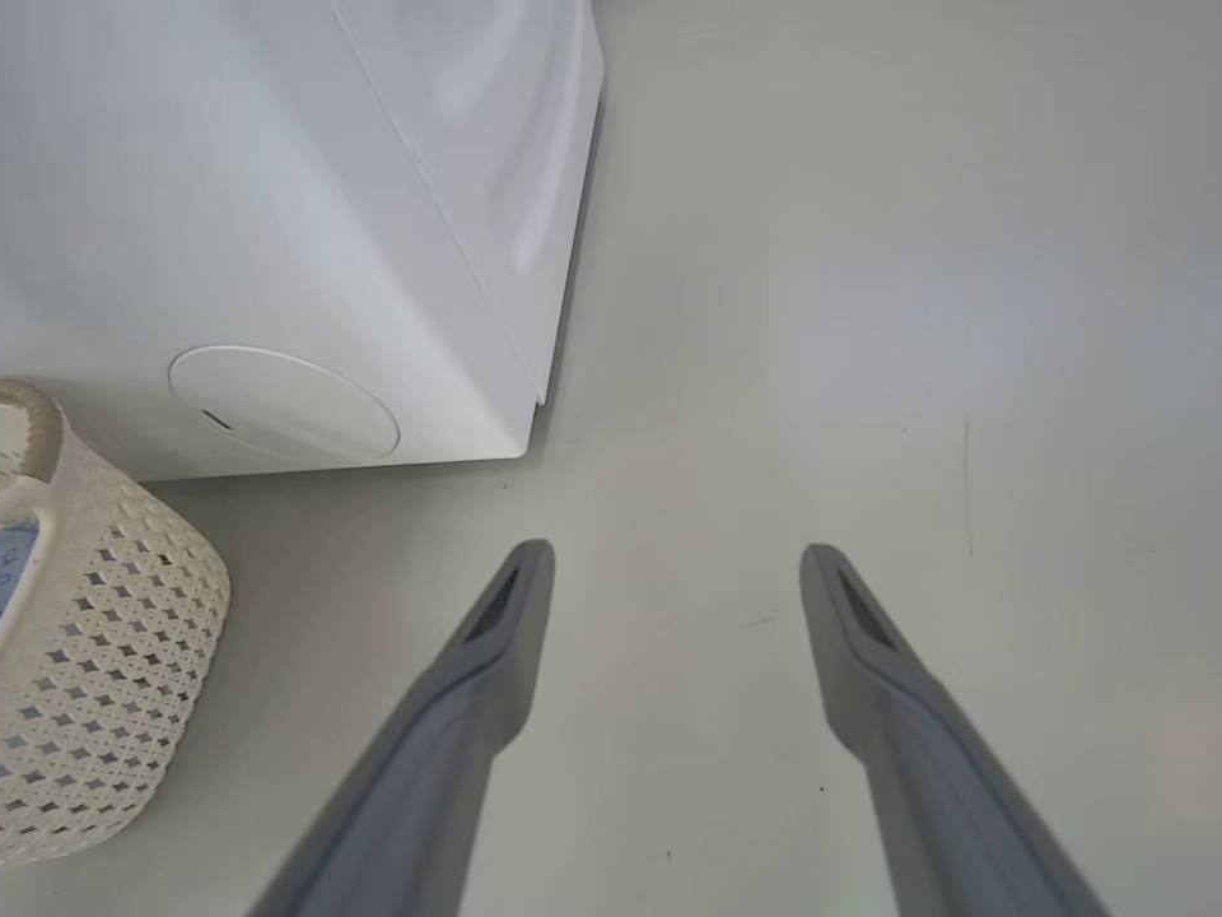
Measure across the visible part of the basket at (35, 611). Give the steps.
Physical size ≈ 20.5 cm
Endpoints: (35, 389), (35, 859)
Size in pixels = 859 − 389 = 470 px
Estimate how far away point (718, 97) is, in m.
0.522
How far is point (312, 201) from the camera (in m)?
0.200
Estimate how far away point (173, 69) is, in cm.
16.4
